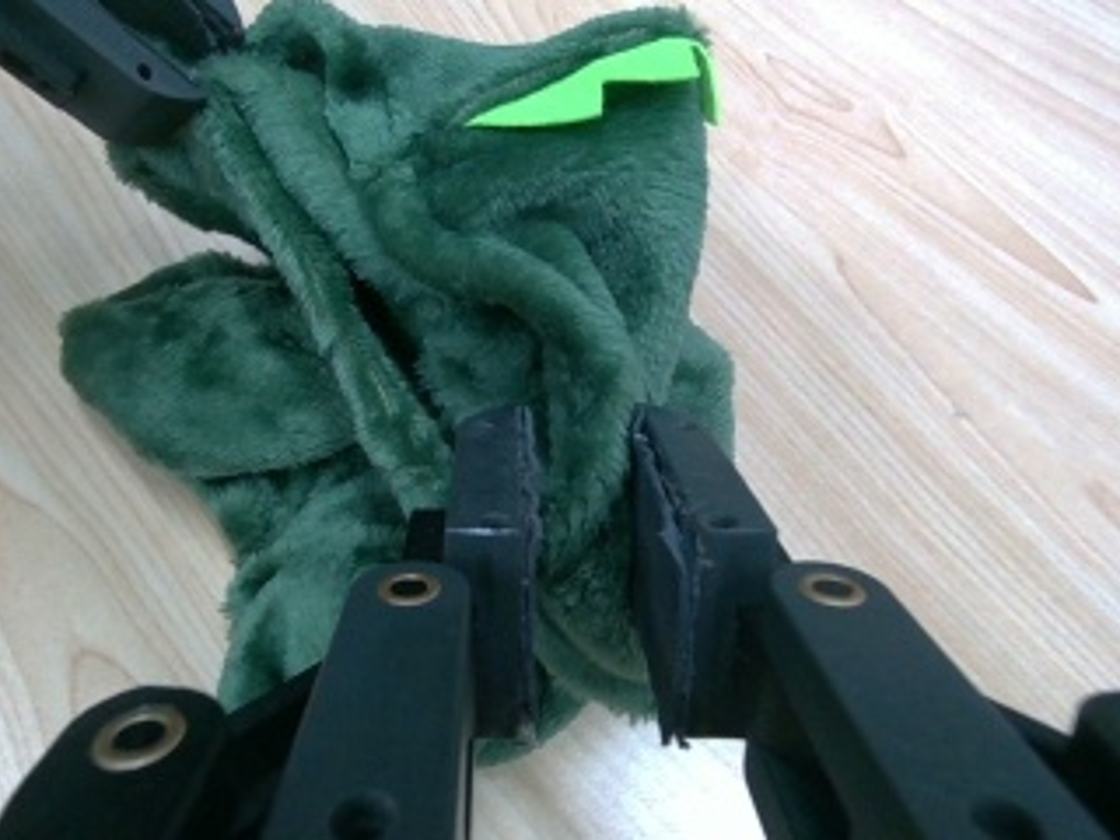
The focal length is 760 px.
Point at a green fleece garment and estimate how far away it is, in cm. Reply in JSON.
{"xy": [467, 288], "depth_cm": 11.0}
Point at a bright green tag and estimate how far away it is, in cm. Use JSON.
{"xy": [670, 61], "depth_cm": 11.4}
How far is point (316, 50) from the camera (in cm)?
14.8
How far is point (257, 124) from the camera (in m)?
0.15
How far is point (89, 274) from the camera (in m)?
0.22
